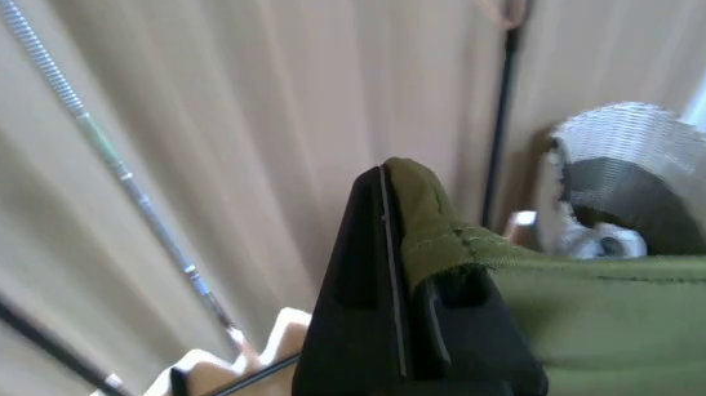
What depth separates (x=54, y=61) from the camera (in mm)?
533

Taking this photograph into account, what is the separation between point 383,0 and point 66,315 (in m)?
0.82

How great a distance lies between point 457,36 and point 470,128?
22.9 cm

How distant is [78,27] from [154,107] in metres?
0.15

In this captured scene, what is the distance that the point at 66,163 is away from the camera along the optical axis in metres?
0.65

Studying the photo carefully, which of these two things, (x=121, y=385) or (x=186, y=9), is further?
(x=121, y=385)

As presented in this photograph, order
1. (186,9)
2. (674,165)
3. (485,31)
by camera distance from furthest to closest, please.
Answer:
1. (674,165)
2. (485,31)
3. (186,9)

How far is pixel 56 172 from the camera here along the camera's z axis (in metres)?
0.66

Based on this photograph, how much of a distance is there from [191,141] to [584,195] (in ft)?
3.17

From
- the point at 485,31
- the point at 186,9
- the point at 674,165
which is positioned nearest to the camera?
the point at 186,9

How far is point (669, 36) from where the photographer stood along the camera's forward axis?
95.1 cm

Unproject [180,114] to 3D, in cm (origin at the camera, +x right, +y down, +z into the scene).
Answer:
(-27.5, -13.5, 67.6)

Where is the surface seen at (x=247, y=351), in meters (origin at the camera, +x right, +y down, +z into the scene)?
(-0.275, 0.401, 1.104)

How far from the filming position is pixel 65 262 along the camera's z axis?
0.76 metres

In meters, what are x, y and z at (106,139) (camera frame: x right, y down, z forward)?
(-0.363, -0.086, 0.625)

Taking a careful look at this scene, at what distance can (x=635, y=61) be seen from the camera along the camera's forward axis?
964mm

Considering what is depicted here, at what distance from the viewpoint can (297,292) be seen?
107.8cm

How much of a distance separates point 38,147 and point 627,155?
3.989 ft

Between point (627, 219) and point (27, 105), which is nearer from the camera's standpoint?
point (27, 105)

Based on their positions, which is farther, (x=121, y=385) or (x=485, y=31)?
(x=121, y=385)

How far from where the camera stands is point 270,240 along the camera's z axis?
920 mm

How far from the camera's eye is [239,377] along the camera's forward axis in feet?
3.50

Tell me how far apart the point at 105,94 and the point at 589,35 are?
89.6 centimetres
